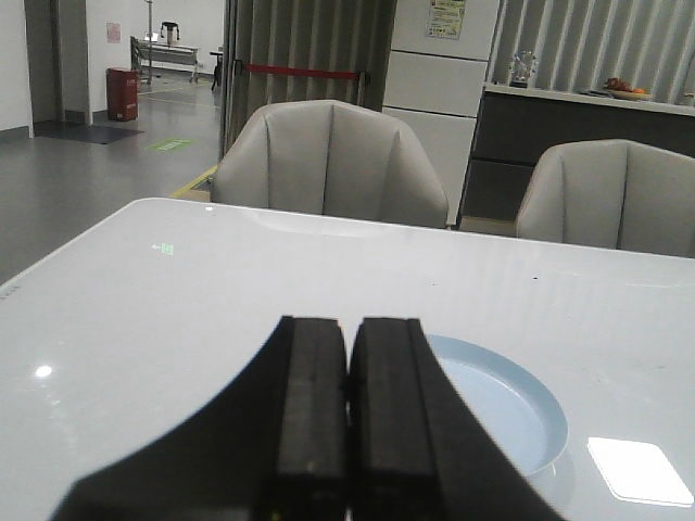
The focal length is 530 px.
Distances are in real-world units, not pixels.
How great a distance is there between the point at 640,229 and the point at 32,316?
1.06 metres

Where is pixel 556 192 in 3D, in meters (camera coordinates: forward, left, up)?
(1.062, -0.413, 0.087)

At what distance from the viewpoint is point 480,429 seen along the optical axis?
0.08 meters

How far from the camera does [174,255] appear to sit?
67.8cm

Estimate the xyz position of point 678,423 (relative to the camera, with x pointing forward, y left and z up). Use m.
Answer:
(0.455, -0.280, -0.159)

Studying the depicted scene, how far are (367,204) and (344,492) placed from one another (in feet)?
3.64

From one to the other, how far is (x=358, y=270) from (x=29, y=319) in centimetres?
37.2

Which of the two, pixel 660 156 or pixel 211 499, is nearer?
pixel 211 499

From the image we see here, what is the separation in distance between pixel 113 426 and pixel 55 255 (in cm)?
33.1

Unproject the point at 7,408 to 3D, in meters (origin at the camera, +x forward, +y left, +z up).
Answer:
(0.382, 0.243, -0.123)

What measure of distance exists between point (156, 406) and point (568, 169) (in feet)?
3.07

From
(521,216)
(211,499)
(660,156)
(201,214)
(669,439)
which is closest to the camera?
(211,499)

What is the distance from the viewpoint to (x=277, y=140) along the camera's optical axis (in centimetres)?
114.7

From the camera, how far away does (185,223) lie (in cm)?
79.7

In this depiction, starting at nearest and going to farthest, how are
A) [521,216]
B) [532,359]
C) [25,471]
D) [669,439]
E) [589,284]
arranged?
[25,471] < [669,439] < [532,359] < [589,284] < [521,216]

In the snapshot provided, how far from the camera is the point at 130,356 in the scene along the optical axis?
0.46 metres

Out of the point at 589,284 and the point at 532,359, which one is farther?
the point at 589,284

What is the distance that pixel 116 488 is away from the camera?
0.205 feet

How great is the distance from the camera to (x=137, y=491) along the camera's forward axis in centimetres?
6.2

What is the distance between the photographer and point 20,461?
33.8 centimetres

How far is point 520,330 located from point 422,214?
53.9cm

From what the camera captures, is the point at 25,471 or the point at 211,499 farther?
the point at 25,471

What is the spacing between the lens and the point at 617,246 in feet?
3.64
